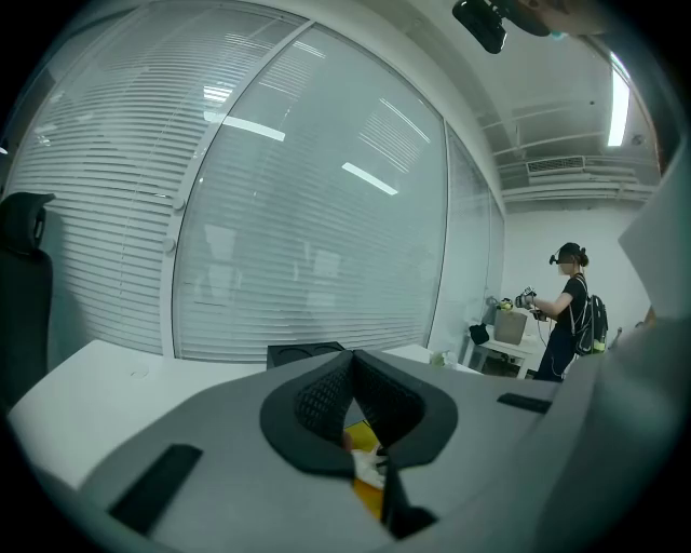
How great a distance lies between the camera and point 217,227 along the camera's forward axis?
0.323 metres

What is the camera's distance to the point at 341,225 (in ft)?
1.625

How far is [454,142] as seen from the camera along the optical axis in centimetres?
90.2

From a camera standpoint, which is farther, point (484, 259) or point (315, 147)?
point (484, 259)

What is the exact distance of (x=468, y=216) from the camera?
0.998m

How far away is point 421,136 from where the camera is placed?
2.218 feet

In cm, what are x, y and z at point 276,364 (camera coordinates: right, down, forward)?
(-14.0, 18.0, 28.8)

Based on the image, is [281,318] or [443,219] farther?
[443,219]

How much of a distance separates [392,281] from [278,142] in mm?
608

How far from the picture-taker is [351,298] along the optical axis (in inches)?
21.18

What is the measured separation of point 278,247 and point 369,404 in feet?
1.336

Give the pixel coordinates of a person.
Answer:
[560, 313]

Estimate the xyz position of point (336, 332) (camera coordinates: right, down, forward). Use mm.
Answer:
(-35, 189, 521)

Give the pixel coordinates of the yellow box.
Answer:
[370,491]

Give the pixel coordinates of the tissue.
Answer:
(370, 464)

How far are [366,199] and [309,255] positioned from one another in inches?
11.09

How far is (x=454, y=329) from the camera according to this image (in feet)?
3.278

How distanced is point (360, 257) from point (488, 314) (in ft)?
6.695

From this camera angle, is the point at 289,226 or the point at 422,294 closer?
the point at 289,226

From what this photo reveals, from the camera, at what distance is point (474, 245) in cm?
109.0
